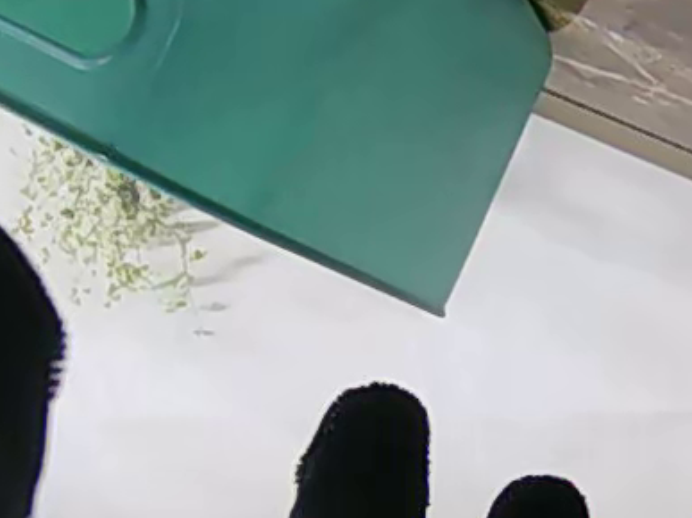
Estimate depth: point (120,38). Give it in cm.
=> I'd say 31.5 cm.
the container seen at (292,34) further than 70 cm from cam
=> no
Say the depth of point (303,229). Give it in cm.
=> Estimated at 35.2 cm.
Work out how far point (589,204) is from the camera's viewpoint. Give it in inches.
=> Depth: 25.8 in.
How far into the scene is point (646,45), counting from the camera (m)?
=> I'd estimate 0.426 m.
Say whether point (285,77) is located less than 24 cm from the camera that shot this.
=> no
